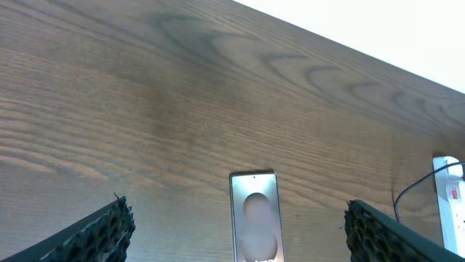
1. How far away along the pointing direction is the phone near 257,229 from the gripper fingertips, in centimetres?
17.8
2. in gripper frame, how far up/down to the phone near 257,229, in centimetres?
down: 21.1
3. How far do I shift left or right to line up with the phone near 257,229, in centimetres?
right: 3.5
